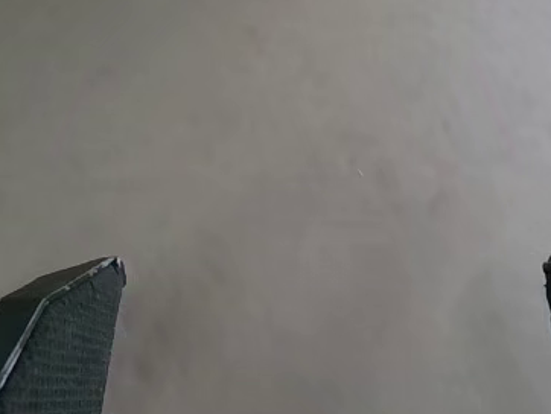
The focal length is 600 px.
more distant of the point at (254, 49) / the point at (350, 245) = the point at (254, 49)
direct distance the point at (248, 133)–the point at (254, 49) = 3.2 centimetres
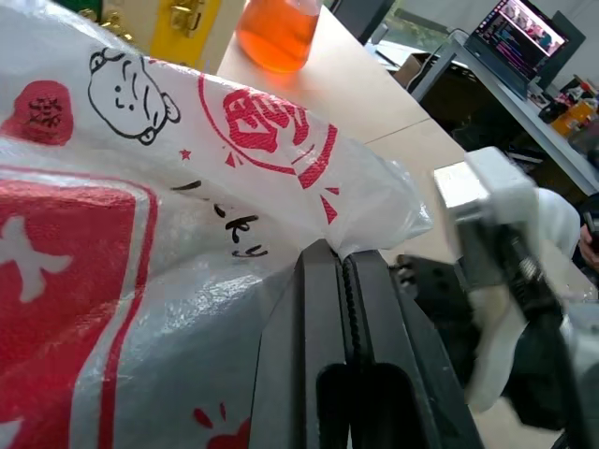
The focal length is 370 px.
more distant of the point at (511, 102) / the point at (517, 187) = the point at (511, 102)
direct distance the point at (289, 199)–the point at (511, 102) = 129.7 centimetres
